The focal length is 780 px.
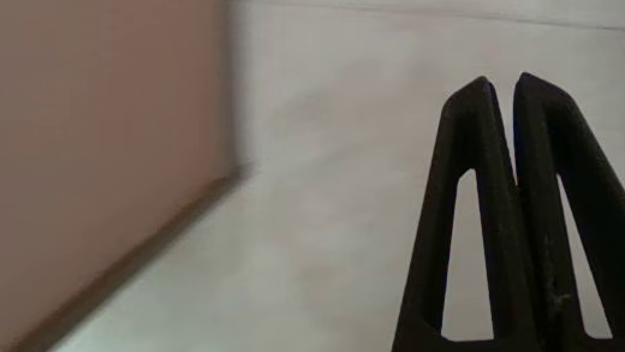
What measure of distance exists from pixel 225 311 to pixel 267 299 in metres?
0.05

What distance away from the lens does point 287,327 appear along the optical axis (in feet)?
2.89

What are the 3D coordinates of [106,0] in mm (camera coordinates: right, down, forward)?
(-146, -128, 591)

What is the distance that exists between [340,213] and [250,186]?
0.10m

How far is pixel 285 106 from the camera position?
2.616ft

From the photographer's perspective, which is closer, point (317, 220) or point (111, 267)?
point (111, 267)

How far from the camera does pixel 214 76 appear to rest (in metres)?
0.78

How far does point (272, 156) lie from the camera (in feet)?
2.69

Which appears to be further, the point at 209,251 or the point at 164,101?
the point at 209,251

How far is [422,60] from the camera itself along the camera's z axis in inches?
28.98

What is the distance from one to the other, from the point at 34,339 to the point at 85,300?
57 millimetres

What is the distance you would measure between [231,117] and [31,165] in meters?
0.30

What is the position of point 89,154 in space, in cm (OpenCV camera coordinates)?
(-15.7, -1.7, 59.8)

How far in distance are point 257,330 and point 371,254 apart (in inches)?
6.58

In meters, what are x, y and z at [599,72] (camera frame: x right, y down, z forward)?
(0.263, -0.095, 0.685)

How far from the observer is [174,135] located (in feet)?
2.35

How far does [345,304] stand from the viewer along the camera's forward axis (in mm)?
850

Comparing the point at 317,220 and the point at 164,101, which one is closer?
the point at 164,101

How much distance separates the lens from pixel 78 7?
561 mm

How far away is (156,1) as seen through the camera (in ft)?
2.16

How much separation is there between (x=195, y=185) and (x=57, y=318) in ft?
0.75
